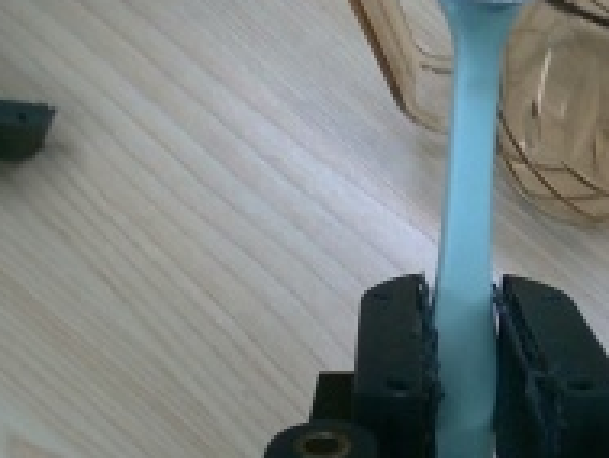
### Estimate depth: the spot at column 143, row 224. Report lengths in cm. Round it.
24 centimetres.

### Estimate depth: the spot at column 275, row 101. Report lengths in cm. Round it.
25 centimetres.

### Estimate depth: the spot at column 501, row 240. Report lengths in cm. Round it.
21 centimetres.

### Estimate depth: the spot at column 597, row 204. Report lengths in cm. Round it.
19 centimetres.

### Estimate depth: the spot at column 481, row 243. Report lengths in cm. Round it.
10 centimetres.

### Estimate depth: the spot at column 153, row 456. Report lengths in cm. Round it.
21 centimetres.

